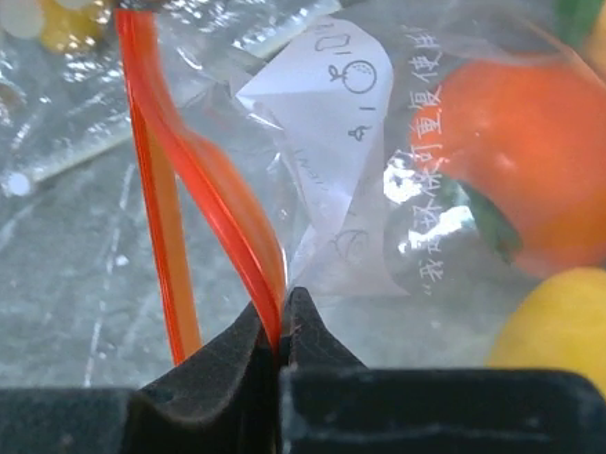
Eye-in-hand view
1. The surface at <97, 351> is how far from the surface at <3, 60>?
20 cm.
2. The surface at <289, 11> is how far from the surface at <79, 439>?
30 cm.
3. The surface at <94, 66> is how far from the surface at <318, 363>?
33 cm.
